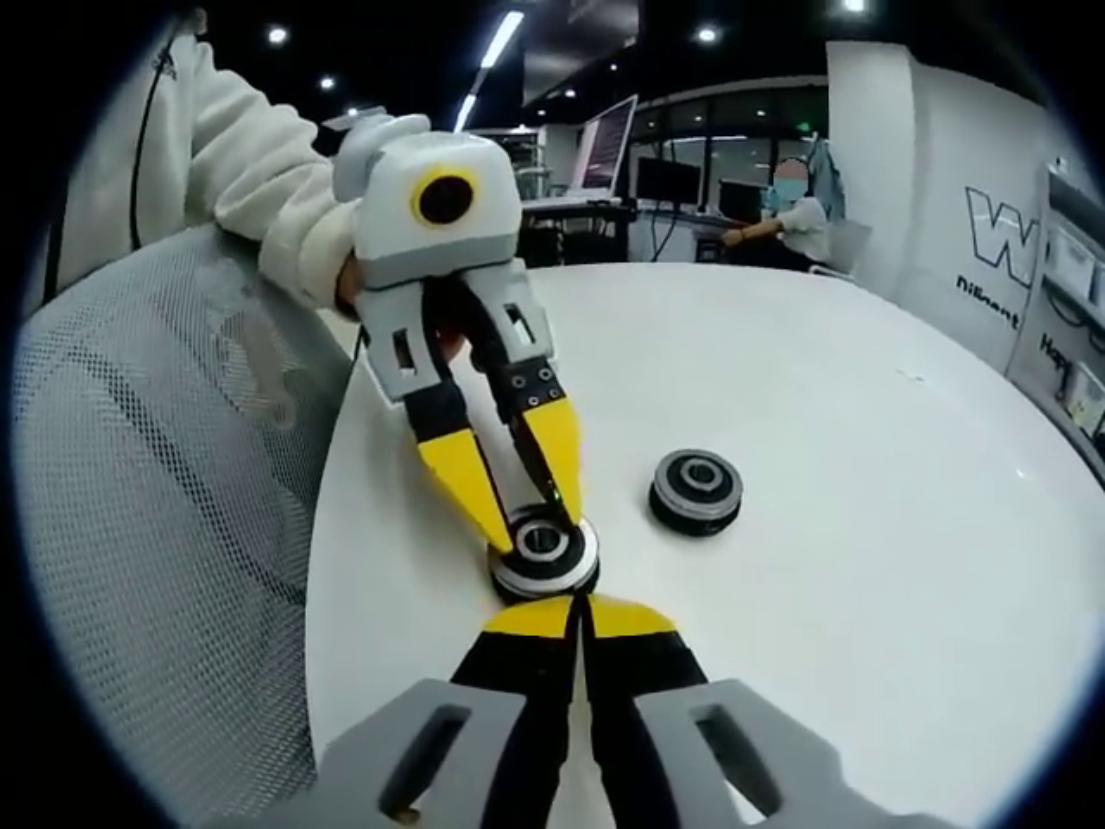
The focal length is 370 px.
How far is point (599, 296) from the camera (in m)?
0.432
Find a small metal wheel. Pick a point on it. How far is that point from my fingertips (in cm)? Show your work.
Where the fingertips would meet: pixel (578, 590), depth ≈ 12.5 cm
Small metal wheel: pixel (555, 556), depth ≈ 12.2 cm
Ahead = object depth − fingertip depth = 12.2 − 12.5 = -0.3 cm
Right of the fingertips ≈ -0.8 cm
Down from the fingertips ≈ -1.5 cm
Straight-line distance = √(ahead² + right² + down²) = √((-0.3)² + (-0.8)² + (-1.5)²) = 1.7 cm
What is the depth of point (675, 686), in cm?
6.1
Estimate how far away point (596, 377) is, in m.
0.265
